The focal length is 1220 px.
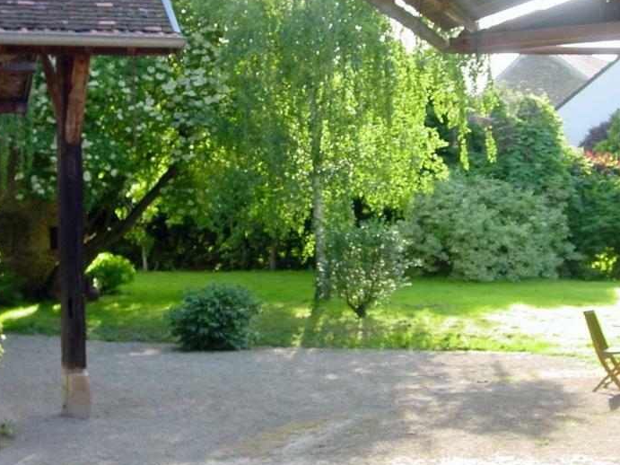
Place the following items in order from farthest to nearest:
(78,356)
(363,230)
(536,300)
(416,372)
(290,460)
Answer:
(536,300) → (363,230) → (416,372) → (78,356) → (290,460)

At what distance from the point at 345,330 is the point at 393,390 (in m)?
5.51

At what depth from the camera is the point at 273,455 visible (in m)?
8.73

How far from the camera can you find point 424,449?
8.85 m

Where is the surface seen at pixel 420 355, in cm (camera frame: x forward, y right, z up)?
(1503, 135, -151)

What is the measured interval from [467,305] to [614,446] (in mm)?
11978

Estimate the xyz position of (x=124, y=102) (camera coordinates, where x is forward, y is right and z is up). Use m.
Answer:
(19.30, -2.95, 2.06)

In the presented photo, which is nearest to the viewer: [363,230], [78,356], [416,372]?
[78,356]

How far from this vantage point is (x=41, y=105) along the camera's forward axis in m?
18.5

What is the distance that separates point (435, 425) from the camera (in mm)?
9944

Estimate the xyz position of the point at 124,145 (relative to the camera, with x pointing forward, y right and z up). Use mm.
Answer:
(19420, -2960, 1380)

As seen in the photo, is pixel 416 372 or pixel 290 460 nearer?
pixel 290 460

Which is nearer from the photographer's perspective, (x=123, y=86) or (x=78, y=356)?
(x=78, y=356)

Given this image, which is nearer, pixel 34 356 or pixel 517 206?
pixel 34 356

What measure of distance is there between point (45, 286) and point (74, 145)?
35.8 ft

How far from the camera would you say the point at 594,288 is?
939 inches

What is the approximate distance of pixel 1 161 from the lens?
60.5 feet

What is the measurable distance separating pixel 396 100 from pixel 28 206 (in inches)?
261

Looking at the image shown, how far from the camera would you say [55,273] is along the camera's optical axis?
20650mm

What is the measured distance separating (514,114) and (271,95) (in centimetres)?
1046

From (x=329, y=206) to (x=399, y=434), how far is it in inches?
349

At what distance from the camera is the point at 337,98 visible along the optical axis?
17.4 meters

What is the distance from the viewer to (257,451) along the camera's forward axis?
888 cm
